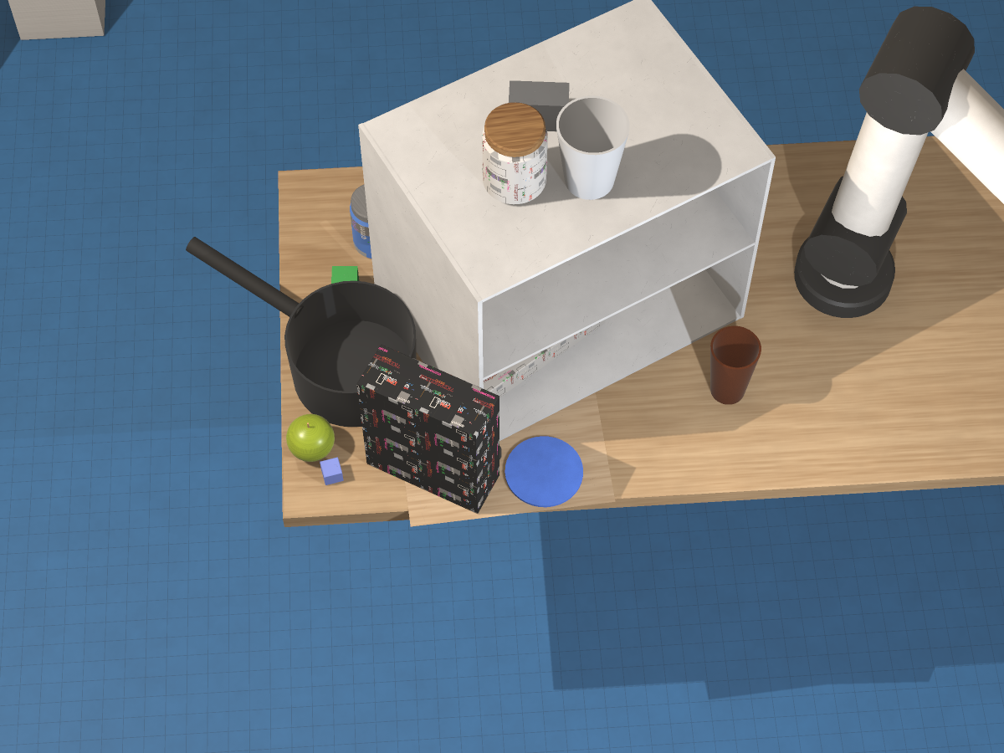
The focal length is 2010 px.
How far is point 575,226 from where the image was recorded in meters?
2.359

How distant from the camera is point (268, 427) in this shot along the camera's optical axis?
336.3 centimetres

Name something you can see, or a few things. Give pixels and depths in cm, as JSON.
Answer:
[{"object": "pot", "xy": [328, 335], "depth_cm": 270.7}, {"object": "cup", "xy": [732, 363], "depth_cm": 265.3}]

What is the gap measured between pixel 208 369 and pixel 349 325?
0.764 meters

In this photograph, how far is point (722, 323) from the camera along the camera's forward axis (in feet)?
8.905

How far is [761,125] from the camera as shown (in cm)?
367.5

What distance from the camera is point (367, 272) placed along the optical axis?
2.762 m

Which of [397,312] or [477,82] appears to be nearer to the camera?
[477,82]

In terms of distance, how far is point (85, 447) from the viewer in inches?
131.64

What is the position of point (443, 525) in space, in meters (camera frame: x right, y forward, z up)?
(-0.096, 3.272, -0.243)

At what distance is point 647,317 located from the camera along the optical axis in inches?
107.04

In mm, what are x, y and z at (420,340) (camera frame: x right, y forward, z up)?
(-107, 2647, 48)

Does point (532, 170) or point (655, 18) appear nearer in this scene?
point (532, 170)

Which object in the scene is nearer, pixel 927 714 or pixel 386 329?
pixel 386 329

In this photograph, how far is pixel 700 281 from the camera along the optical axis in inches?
108.17

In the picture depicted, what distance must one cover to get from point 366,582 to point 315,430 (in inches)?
27.48

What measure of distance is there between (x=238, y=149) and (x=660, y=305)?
1.194 m

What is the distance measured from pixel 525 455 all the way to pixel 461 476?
0.137m
